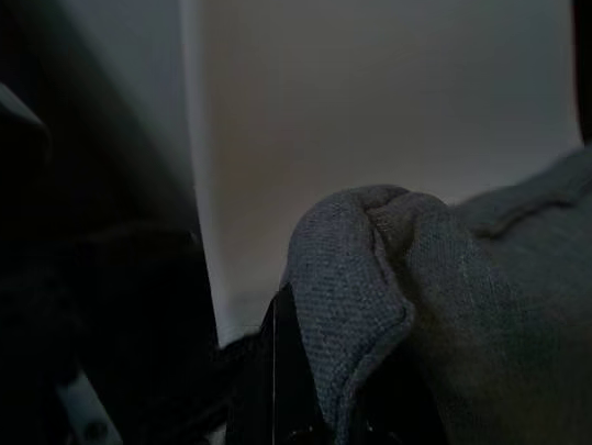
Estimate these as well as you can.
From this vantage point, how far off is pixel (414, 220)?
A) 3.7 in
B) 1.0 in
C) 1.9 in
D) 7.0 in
A)
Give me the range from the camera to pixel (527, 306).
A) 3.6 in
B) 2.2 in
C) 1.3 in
A)
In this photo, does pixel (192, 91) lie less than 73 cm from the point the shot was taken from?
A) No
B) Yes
B)
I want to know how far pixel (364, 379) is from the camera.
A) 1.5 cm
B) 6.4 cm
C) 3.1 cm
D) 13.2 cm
B)
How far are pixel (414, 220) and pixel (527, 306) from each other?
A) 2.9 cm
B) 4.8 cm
A)
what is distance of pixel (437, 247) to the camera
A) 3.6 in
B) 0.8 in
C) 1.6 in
A)
